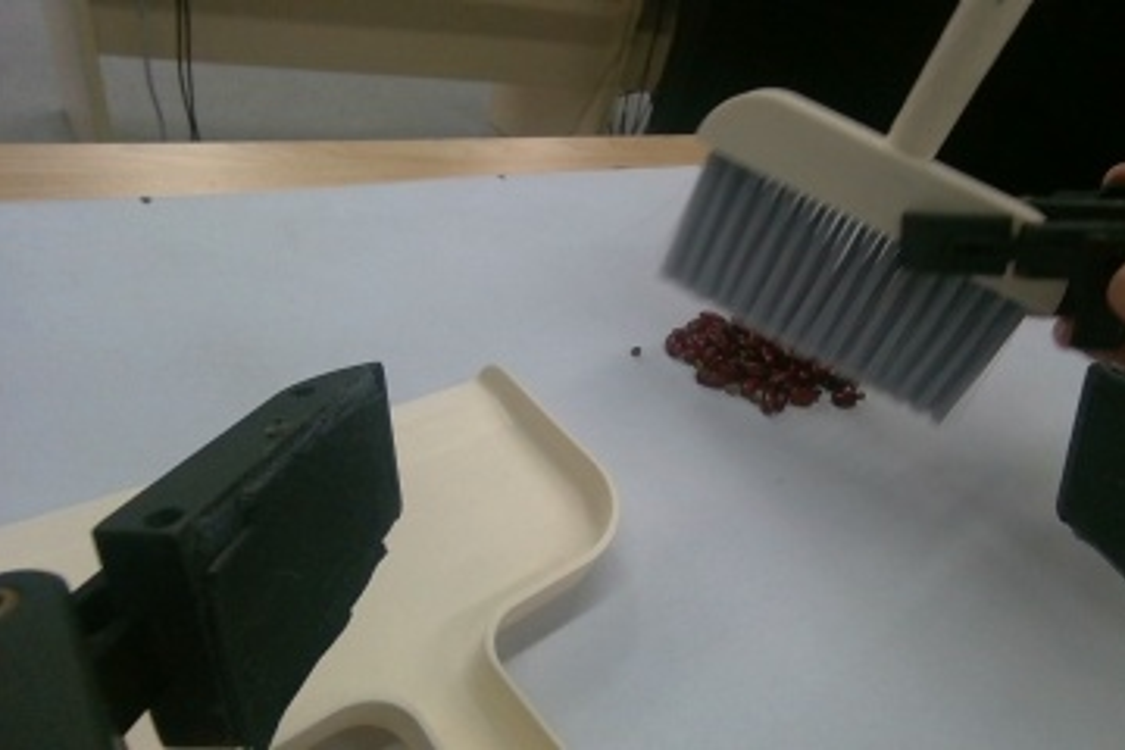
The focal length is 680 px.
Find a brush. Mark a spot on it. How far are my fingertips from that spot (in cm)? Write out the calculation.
Where the fingertips would meet: at (716, 387), depth ≈ 11.2 cm
Brush: at (810, 185), depth ≈ 28.8 cm
Ahead = object depth − fingertip depth = 28.8 − 11.2 = 17.6 cm
Right of the fingertips ≈ 5.6 cm
Down from the fingertips ≈ -8.3 cm
Total distance = √(ahead² + right² + down²) = √(17.6² + 5.6² + (-8.3)²) = 20.2 cm
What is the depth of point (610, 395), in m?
0.312
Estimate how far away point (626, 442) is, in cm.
29.2
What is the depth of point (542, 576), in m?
0.225
